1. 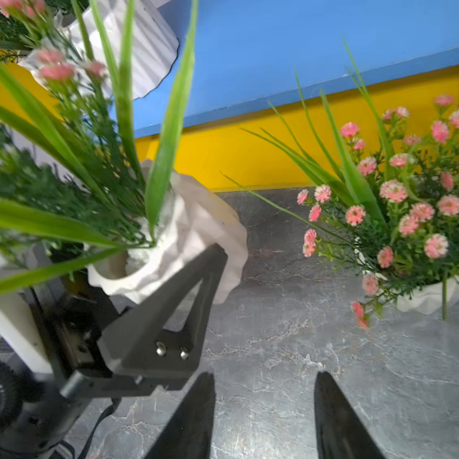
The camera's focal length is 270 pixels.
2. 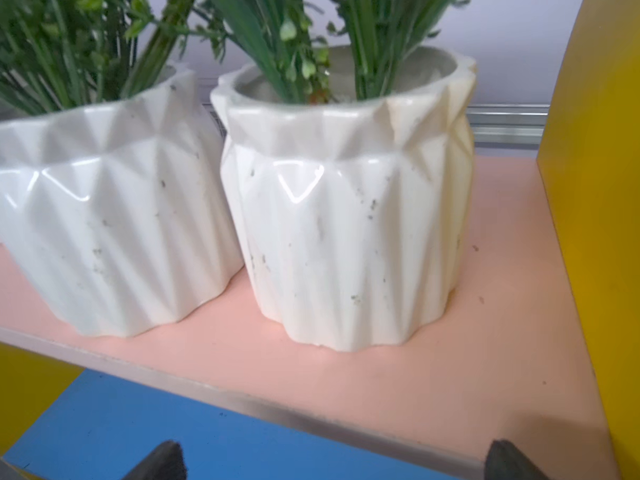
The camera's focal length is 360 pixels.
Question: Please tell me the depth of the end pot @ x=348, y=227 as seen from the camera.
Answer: ~4.2in

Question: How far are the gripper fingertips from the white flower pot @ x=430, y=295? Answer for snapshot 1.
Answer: ~5.7in

